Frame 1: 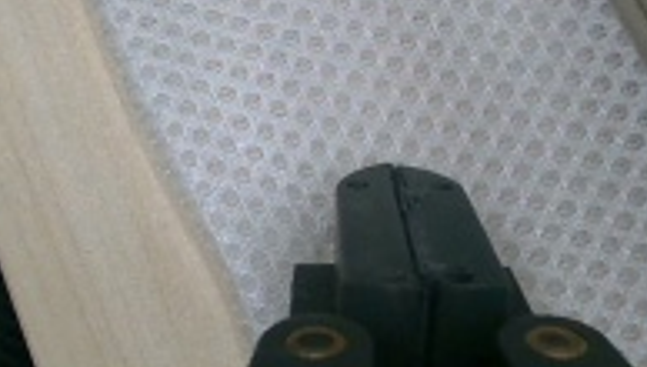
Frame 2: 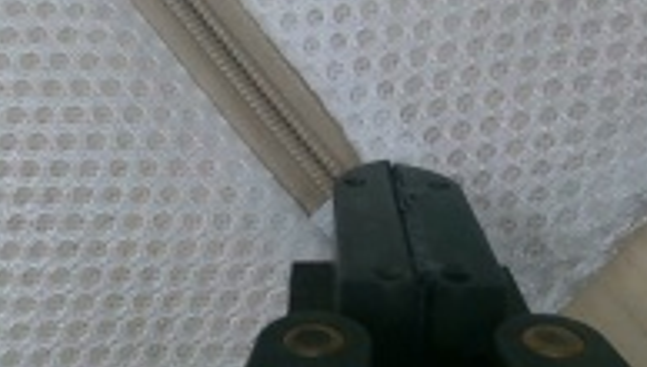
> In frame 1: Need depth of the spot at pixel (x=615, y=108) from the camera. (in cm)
11.2 cm
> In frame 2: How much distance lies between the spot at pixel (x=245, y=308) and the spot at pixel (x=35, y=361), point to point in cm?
4.2 cm
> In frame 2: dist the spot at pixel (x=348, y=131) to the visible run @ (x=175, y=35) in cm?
3.3 cm
